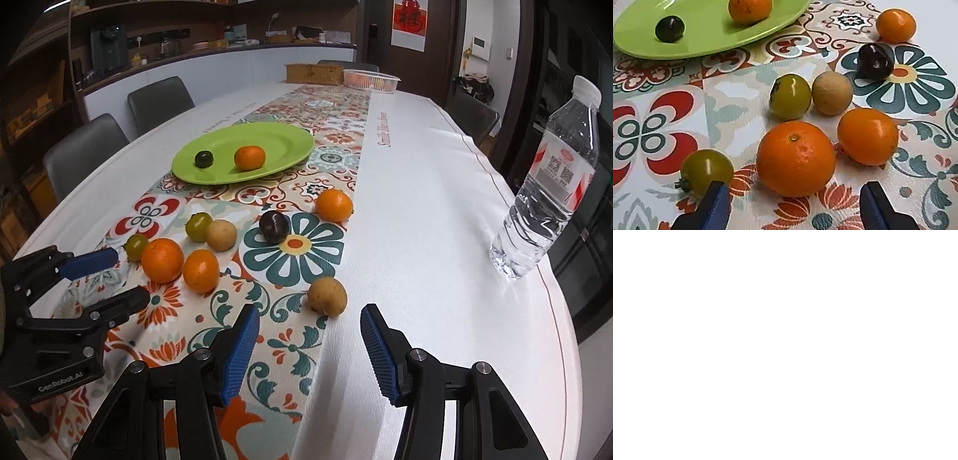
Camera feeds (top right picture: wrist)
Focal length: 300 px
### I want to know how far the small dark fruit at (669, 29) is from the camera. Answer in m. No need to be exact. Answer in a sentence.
The depth of the small dark fruit at (669, 29) is 0.25 m.

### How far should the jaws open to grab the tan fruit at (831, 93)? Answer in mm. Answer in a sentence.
The width of the tan fruit at (831, 93) is 26 mm.

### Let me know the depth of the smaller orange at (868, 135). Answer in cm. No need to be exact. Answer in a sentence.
The smaller orange at (868, 135) sits 15 cm from the camera.

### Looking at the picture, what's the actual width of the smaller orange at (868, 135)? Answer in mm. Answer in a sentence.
The smaller orange at (868, 135) measures 34 mm across.

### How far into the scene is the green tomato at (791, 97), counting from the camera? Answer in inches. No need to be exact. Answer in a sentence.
The z-distance from the camera to the green tomato at (791, 97) is 7 in.

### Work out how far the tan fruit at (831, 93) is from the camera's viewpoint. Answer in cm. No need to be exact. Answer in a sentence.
The camera sees the tan fruit at (831, 93) at a depth of 18 cm.

